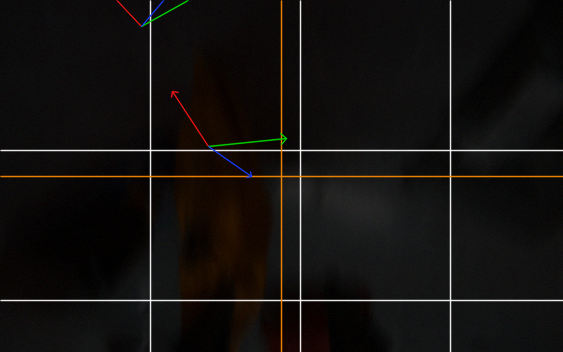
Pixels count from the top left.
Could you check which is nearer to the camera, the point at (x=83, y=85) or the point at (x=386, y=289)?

the point at (x=83, y=85)

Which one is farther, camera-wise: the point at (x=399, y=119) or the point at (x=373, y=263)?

the point at (x=373, y=263)

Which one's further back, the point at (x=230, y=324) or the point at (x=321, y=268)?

the point at (x=321, y=268)

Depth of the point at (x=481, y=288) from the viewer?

13.5 centimetres

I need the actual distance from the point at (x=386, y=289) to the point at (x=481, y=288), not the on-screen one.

6.2 centimetres

